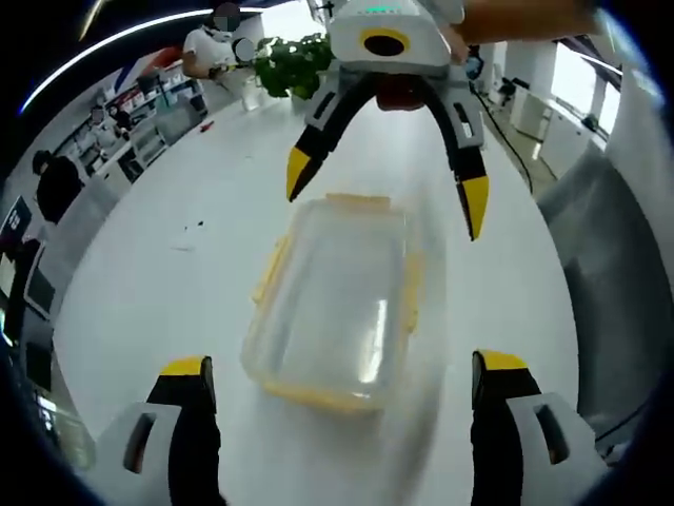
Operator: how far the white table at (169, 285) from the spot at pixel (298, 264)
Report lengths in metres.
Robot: 0.211 metres
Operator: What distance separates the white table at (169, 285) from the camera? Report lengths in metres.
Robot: 0.259 metres
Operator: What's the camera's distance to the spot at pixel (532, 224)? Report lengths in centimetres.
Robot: 27.1 centimetres
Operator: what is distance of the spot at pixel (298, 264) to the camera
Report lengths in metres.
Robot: 0.262 metres
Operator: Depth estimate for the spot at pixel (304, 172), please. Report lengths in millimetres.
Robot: 179 millimetres
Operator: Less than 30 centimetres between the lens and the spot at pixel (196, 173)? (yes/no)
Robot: no
